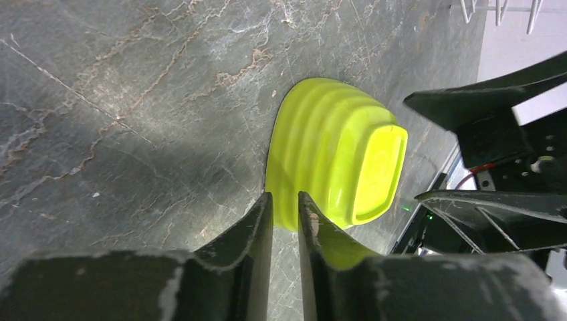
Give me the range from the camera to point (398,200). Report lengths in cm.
Point (398,200) is at a depth of 36.1 centimetres.
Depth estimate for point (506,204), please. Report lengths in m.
Along the camera's viewing axis, point (506,204) is 0.180 metres out.
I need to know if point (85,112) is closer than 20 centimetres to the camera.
yes
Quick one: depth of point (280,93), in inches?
Point (280,93) appears at a camera distance of 6.3 inches.
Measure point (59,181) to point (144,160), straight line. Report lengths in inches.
The Euclidean distance from point (59,181) to point (144,160) measures 1.1 inches.
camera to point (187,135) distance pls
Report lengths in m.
Point (187,135) lies at roughly 0.124 metres from the camera.
